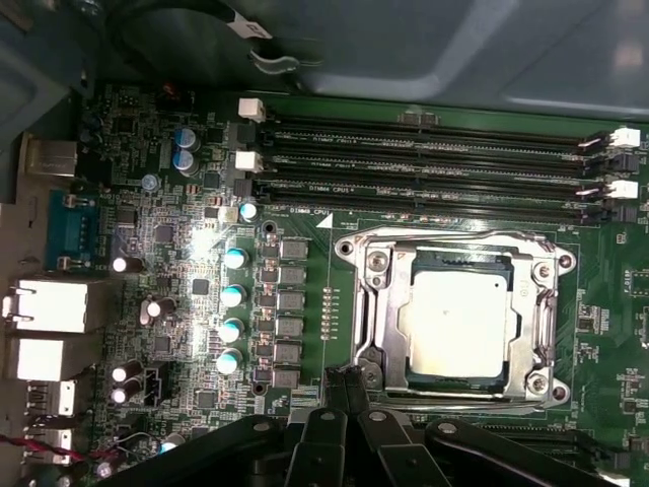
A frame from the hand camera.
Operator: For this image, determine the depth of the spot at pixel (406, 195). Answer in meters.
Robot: Looks like 0.170 m.
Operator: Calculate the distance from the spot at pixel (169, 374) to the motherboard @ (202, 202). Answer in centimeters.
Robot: 7.3 cm
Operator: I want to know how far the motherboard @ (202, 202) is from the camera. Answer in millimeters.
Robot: That's 168 mm.
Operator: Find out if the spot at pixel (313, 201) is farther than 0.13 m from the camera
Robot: yes
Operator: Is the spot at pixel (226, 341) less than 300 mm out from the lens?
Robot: yes
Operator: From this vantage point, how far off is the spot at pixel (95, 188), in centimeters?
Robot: Its depth is about 16.5 cm.
